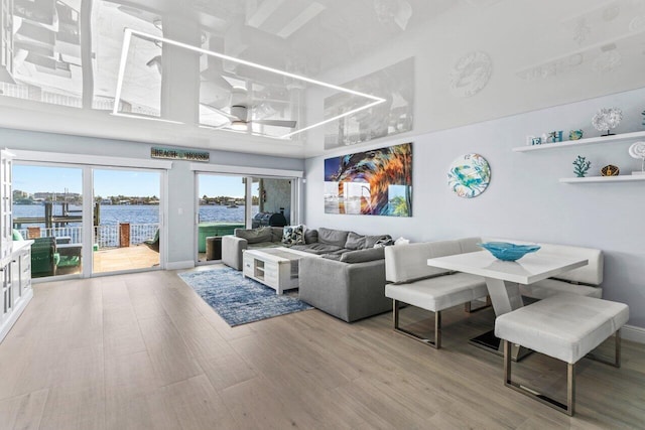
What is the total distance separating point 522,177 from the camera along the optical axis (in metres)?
3.82

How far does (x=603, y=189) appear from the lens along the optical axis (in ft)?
10.6

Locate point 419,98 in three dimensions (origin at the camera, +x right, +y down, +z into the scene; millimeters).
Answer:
(1039, -1249, 3307)

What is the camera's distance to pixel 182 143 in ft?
19.5

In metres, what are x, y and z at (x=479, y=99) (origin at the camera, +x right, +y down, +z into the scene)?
(1.69, -1.25, 3.34)

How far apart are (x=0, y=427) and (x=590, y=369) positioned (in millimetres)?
4132

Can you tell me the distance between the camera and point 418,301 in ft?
9.83

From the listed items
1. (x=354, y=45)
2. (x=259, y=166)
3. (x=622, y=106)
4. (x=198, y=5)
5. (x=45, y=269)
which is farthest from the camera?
(x=259, y=166)

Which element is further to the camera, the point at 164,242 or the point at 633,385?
the point at 164,242

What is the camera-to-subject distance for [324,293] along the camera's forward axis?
3730 mm

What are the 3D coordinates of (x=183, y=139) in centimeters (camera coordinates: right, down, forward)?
(-250, -136, 558)

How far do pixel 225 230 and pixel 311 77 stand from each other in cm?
528

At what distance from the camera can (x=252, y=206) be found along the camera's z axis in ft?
23.9

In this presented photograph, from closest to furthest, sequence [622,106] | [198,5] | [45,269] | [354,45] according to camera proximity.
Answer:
[198,5], [354,45], [622,106], [45,269]

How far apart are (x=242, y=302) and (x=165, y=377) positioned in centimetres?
173

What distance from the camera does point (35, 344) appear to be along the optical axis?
2881mm

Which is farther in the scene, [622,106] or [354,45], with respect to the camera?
[622,106]

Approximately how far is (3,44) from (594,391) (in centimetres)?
488

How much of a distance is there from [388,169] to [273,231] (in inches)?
117

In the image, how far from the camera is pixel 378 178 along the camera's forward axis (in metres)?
5.73

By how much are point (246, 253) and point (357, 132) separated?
9.06 feet

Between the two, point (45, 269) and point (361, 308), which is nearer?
point (361, 308)

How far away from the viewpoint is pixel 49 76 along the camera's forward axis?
275cm
